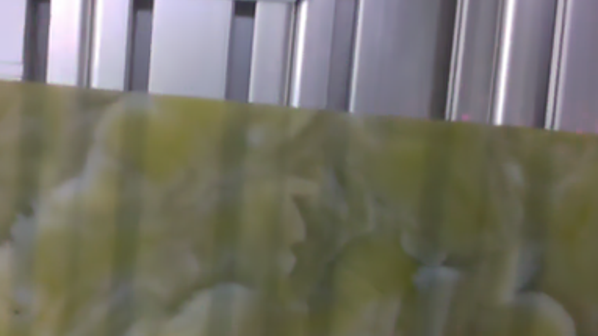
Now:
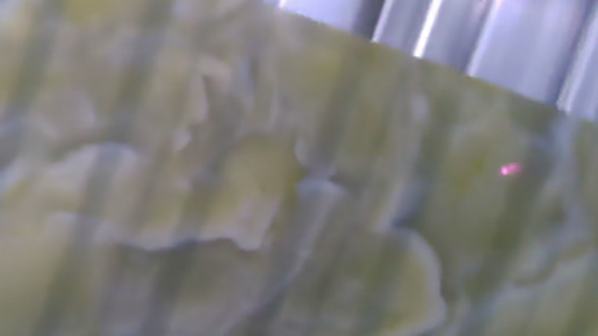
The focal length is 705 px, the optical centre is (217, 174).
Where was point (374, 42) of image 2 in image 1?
[452, 121]
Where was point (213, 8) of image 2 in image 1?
[286, 129]
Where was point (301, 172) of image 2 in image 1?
[413, 265]
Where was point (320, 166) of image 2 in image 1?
[430, 254]
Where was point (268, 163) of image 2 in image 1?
[378, 264]
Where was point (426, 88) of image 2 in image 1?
[515, 153]
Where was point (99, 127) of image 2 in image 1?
[205, 272]
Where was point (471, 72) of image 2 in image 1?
[555, 127]
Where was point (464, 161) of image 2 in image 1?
[569, 213]
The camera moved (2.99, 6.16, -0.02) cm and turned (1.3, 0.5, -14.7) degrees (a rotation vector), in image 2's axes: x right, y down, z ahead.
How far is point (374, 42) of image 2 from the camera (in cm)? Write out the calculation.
Same point in image 1: (452, 121)
Lens distortion: small
Without the rotation = (452, 121) rotated by (-1.3, -0.5, 14.7) degrees = (449, 197)
Shift in y = 197 - 42 = 155 px
Pixels from centre = 197 - 174 = 23 px
Depth = (focal length * move down - pixels from centre * move ahead) / shift = (705 * 6.16 - 23 * (-0.02)) / 155 = (4342.8 - (-0.46)) / 155 = 4343.26 / 155 = 28.0 cm
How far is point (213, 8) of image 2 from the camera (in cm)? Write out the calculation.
Same point in image 1: (286, 129)
Lens distortion: small
Without the rotation = (286, 129) rotated by (-1.3, -0.5, 14.7) degrees = (287, 163)
Shift in y = 163 - 8 = 155 px
Pixels from centre = 163 - 174 = -11 px
Depth = (focal length * move down - pixels from centre * move ahead) / shift = (705 * 6.16 - (-11) * (-0.02)) / 155 = (4342.8 - 0.22) / 155 = 4342.58 / 155 = 28.0 cm
